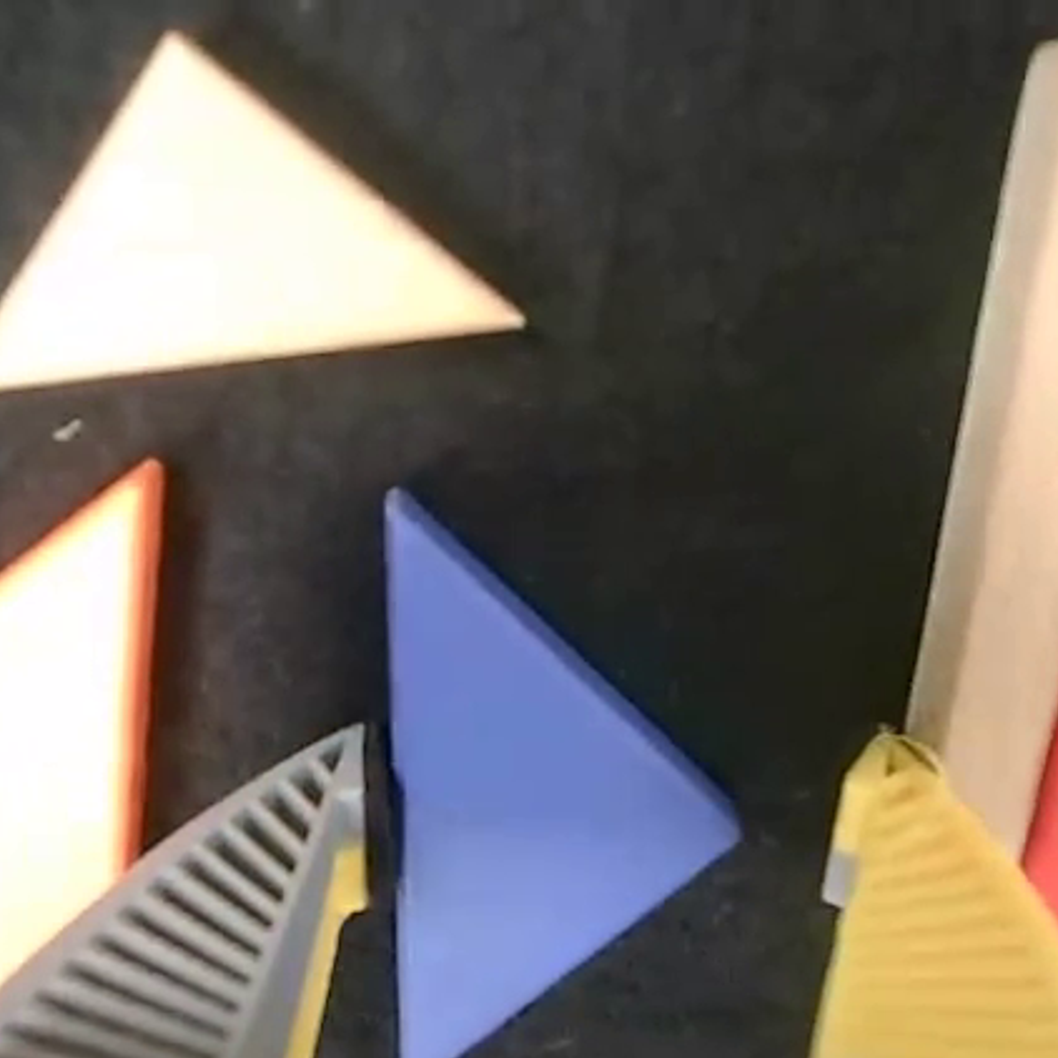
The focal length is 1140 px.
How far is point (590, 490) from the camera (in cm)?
10.5
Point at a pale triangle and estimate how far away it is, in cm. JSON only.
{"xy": [209, 239], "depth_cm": 9.0}
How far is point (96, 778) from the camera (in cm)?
10.6
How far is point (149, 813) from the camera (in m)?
0.12
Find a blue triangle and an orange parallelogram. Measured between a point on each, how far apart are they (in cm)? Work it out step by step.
Blue triangle: pixel (555, 816), depth ≈ 11.4 cm
Orange parallelogram: pixel (3, 728), depth ≈ 10.4 cm
Offset across the image ≈ 5.2 cm
Depth offset = 11.4 − 10.4 = 1.0 cm
Distance = √(offset across the image² + depth offset²) = √(5.2² + 1.0²) = 5.3 cm
